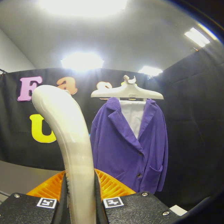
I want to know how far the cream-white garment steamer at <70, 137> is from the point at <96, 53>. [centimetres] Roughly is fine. The real-world distance between the cream-white garment steamer at <70, 137> and the point at <96, 53> is approximately 261 cm.
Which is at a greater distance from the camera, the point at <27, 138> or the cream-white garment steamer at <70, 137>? As for the point at <27, 138> and the cream-white garment steamer at <70, 137>, the farther away is the point at <27, 138>.
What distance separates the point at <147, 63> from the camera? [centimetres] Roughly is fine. From the lens, the point at <147, 63> is about 261 cm away.
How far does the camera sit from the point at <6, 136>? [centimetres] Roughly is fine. The point at <6, 136> appears at a camera distance of 54 cm.
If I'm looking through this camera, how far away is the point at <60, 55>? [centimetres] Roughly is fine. Seen from the camera, the point at <60, 55> lies at a depth of 214 cm.
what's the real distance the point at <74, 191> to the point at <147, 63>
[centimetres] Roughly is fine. In the real scene, the point at <74, 191> and the point at <147, 63> are separated by 311 cm, point to point.
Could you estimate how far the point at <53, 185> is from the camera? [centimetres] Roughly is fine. The point at <53, 185> is at a depth of 8 cm.
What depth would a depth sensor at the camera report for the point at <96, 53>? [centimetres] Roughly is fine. The point at <96, 53> appears at a camera distance of 221 cm.
